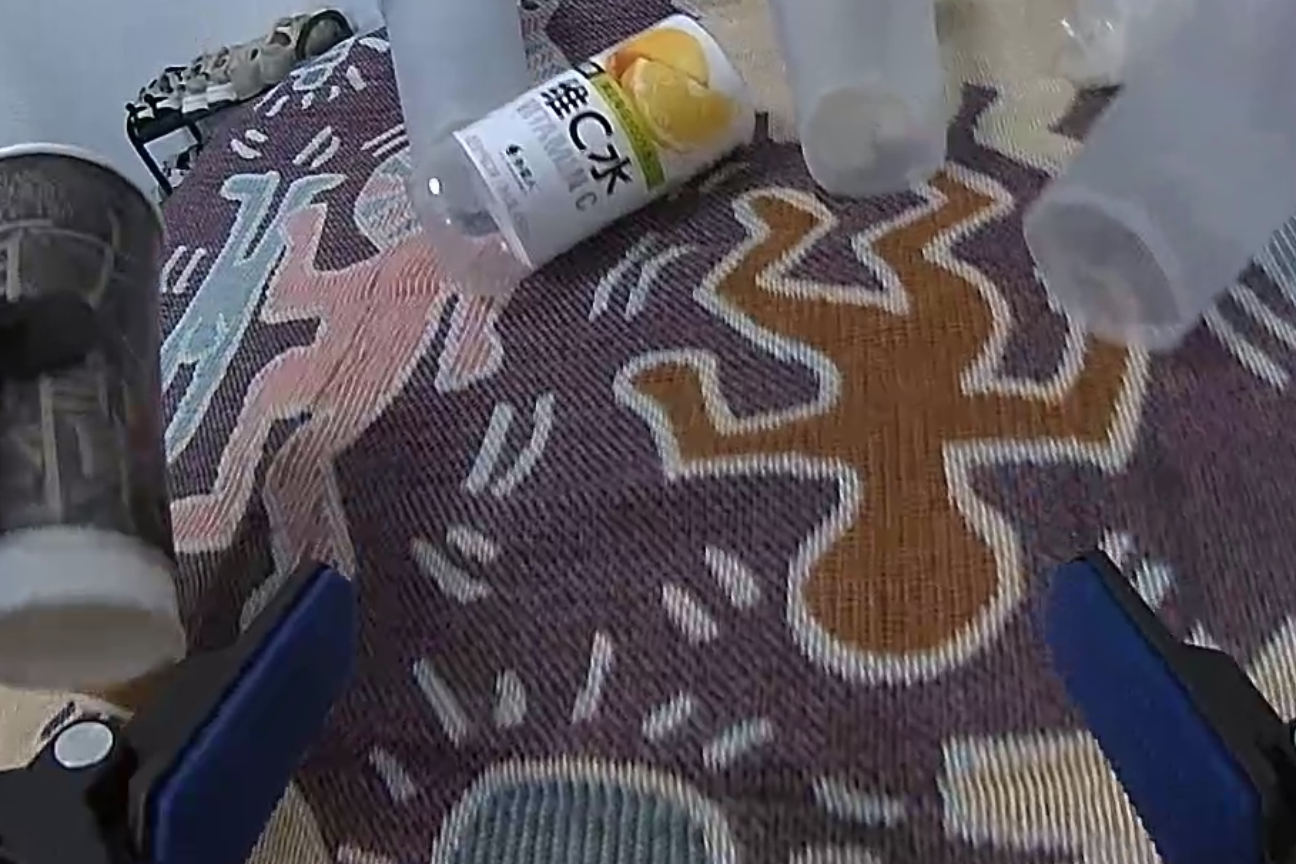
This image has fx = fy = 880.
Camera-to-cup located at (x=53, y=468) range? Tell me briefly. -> 15.6 centimetres from the camera.
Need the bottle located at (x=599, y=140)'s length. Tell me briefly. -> 13.3 centimetres, roughly.
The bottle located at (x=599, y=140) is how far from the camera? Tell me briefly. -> Its depth is about 31.7 centimetres.
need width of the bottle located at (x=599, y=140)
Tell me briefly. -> Probably around 6.1 centimetres.
